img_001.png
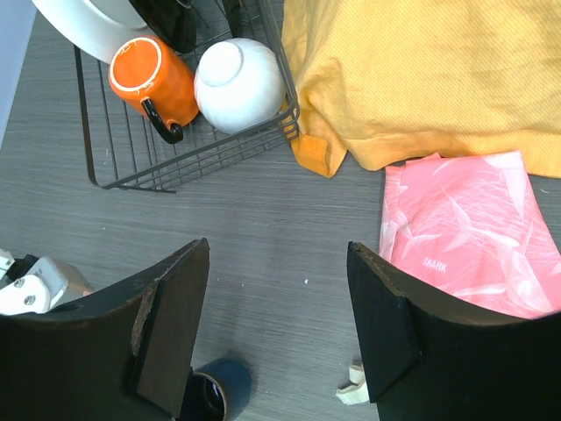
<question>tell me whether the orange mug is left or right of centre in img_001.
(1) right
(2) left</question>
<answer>2</answer>
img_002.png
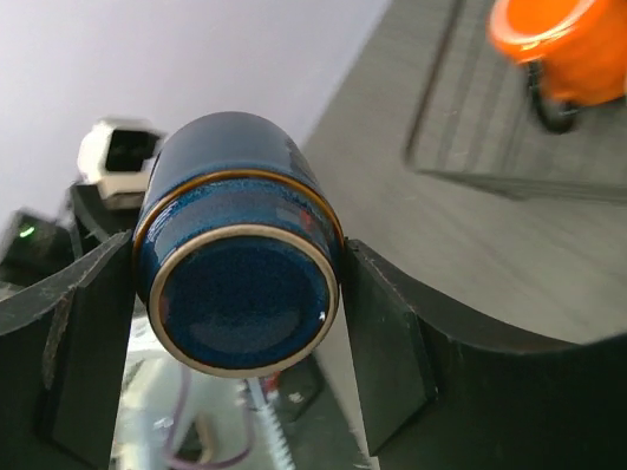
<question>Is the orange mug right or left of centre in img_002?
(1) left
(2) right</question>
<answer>2</answer>
